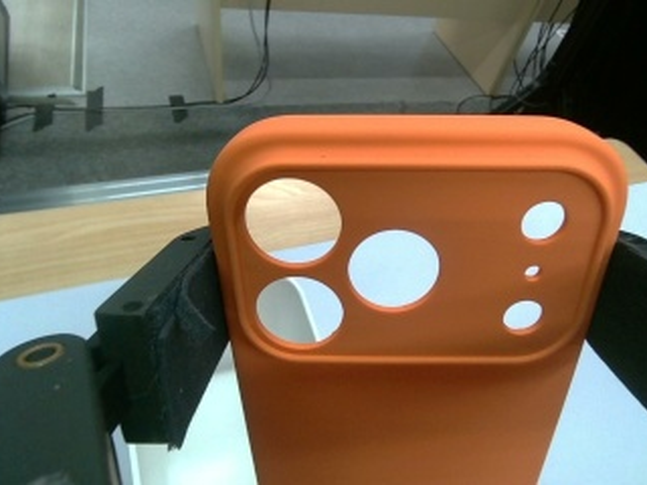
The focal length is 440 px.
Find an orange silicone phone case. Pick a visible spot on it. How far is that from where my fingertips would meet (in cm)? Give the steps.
Where the fingertips would meet: at (397, 250), depth ~ 11.2 cm
Orange silicone phone case: at (415, 401), depth ~ 9.4 cm
Forward = object depth - fingertip depth = 9.4 - 11.2 = -1.8 cm
Right of the fingertips ~ 0.3 cm
Down from the fingertips ~ 3.2 cm
Straight-line distance = sqrt(forward**2 + right**2 + down**2) = sqrt((-1.8)**2 + 0.3**2 + 3.2**2) = 3.7 cm
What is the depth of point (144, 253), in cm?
37.2
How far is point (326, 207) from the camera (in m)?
0.46
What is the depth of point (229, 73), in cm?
167.8
